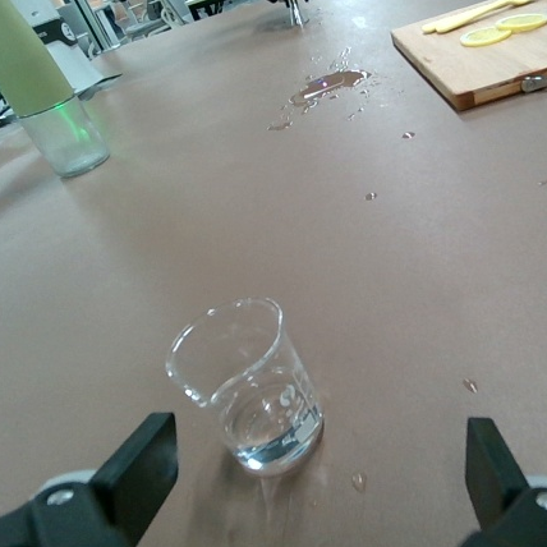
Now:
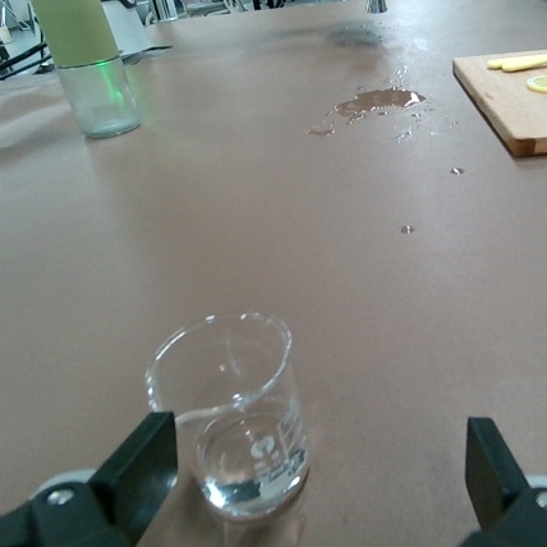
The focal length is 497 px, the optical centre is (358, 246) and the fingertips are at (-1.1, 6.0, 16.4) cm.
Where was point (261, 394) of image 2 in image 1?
[264, 363]
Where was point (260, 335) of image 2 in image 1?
[255, 311]
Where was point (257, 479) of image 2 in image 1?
[282, 439]
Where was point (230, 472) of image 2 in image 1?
[257, 437]
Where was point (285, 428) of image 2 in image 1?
[297, 391]
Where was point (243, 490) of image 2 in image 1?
[271, 450]
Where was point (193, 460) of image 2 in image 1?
[223, 436]
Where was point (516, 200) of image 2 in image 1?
[464, 149]
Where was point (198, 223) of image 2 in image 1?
[184, 232]
